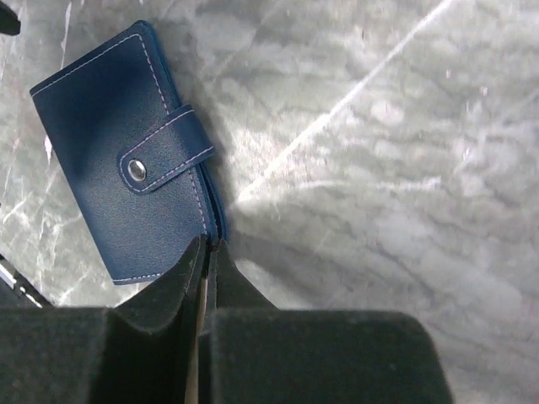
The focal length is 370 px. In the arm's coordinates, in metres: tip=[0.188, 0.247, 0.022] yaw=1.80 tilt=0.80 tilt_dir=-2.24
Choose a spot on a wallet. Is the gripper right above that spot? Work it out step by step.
Wallet: at (126, 134)
Going straight down, the gripper lands at: (228, 235)
Gap right in the image ≈ -0.038 m
Gap up in the image ≈ 0.043 m
Image right, in the arm's axes = (cos(yaw), sin(yaw)) = (cos(1.80), sin(1.80)) = (-0.227, 0.974)
Image up, in the arm's axes = (-sin(yaw), cos(yaw)) = (-0.974, -0.227)
Move = gap right · image right + gap up · image up = -0.038 · (-0.227, 0.974) + 0.043 · (-0.974, -0.227) = (-0.033, -0.047) m
New position = tip + move = (0.188, 0.247) + (-0.033, -0.047) = (0.155, 0.200) m
Length of the move = √((-0.033)² + (-0.047)²) = 0.057 m
Lined up (within 0.02 m)? 0.057 ≥ 0.02, so no
